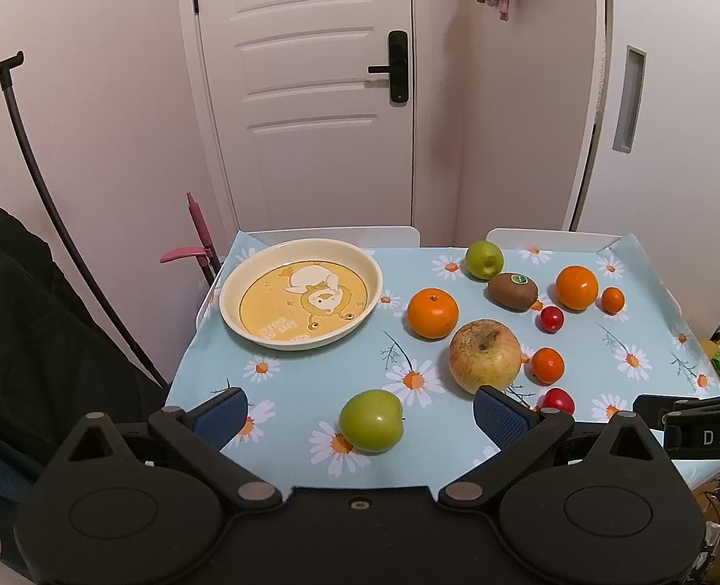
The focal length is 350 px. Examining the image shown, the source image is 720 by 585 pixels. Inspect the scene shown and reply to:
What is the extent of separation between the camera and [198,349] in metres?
0.368

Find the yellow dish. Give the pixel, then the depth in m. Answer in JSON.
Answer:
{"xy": [233, 290], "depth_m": 0.436}

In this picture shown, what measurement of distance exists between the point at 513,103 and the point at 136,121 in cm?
102.9

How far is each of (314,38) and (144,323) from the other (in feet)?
3.571

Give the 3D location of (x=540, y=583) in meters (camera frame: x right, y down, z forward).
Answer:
(0.027, 0.043, 0.034)

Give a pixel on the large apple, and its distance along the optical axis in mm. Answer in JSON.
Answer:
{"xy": [484, 356], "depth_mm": 297}

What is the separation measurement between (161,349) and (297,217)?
30.79 inches

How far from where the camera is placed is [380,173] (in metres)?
1.333

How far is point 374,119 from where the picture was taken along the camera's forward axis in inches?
46.84

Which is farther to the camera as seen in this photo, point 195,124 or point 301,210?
point 301,210

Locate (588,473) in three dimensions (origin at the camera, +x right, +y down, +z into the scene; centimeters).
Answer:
(4.9, 3.8, 5.6)

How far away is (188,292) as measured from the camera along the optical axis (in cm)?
117.4

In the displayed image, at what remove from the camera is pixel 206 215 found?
4.314 ft

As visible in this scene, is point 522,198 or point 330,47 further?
point 330,47

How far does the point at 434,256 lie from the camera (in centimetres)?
51.1

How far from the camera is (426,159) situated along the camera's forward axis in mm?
1284

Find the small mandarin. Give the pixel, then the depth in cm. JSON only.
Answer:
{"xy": [548, 366], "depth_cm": 31.8}

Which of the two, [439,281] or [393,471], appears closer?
[393,471]

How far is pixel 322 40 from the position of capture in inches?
39.30

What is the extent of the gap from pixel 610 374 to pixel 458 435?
0.210 meters
